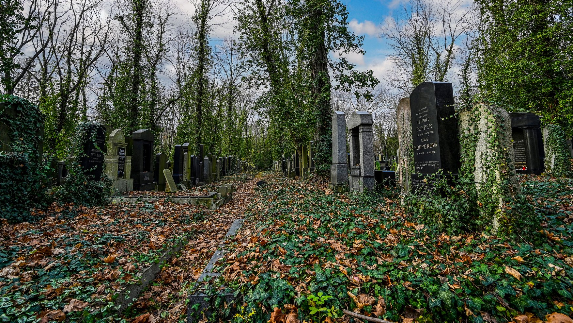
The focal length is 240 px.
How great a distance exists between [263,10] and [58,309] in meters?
14.1

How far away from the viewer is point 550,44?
13.0 meters

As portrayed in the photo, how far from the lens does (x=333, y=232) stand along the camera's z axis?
13.3 feet

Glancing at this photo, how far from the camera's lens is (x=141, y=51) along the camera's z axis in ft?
48.5

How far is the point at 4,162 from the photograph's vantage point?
4.74 metres

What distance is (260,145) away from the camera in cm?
4029

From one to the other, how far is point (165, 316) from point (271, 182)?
34.4 ft

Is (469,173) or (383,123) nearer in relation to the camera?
(469,173)

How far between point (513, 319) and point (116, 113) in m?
19.5

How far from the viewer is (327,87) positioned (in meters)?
9.79

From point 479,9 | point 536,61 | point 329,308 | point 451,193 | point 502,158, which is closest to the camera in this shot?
point 329,308

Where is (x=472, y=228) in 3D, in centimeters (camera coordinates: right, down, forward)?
(305, 109, 394)

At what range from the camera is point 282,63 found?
13.9 m

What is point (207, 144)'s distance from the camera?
20581 mm

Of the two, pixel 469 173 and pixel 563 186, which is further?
pixel 563 186

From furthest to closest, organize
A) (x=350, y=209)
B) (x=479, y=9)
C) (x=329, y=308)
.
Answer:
(x=479, y=9) > (x=350, y=209) > (x=329, y=308)

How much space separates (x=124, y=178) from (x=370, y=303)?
1029 centimetres

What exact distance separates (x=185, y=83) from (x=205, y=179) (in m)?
9.49

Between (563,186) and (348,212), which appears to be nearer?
(348,212)

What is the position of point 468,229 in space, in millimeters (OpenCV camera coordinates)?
(3004, 1113, 3955)

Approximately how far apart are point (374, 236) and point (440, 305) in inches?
59.7

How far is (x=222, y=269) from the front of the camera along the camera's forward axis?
326 centimetres

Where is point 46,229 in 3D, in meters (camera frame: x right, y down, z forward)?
(-4.29, 1.21, 4.34)
